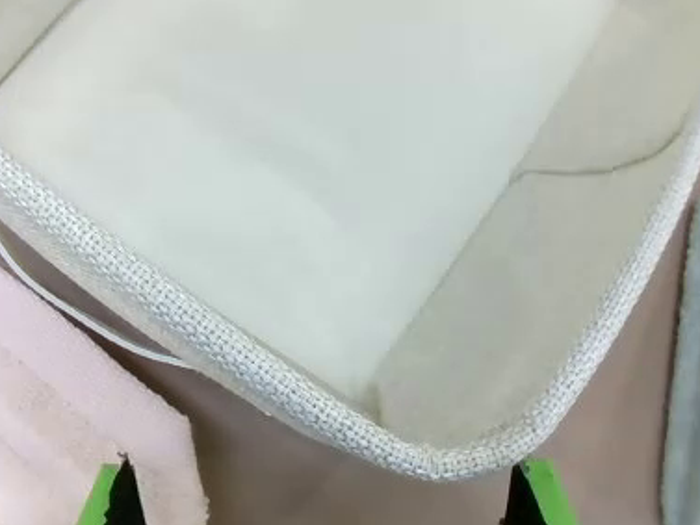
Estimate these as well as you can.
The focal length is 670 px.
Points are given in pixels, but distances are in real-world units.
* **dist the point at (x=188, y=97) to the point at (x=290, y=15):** 5.8 centimeters.
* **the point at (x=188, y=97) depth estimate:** 26.2 centimeters.
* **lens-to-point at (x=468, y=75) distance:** 28.7 centimeters.
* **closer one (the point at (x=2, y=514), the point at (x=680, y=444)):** The point at (x=2, y=514).
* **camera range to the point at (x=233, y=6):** 27.4 centimeters.
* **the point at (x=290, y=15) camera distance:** 27.8 centimeters.
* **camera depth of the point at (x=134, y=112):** 25.7 centimeters.
